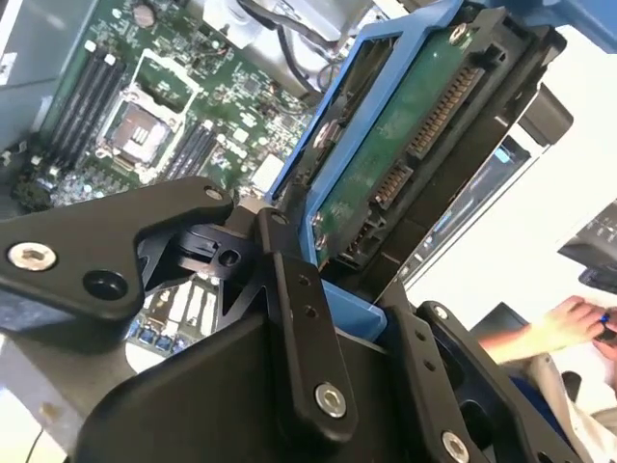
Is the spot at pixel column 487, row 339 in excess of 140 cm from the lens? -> no
